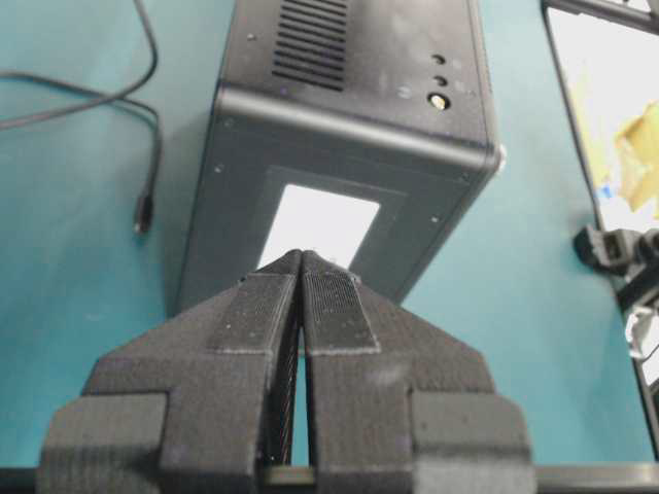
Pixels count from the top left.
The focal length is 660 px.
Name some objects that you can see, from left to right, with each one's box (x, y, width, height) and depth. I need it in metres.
1. black cable: [0, 0, 163, 234]; 0.435 m
2. black metal box: [179, 0, 322, 309]; 0.262 m
3. black clamp: [574, 225, 85, 87]; 0.515 m
4. yellow plastic bag: [616, 102, 43, 109]; 1.651 m

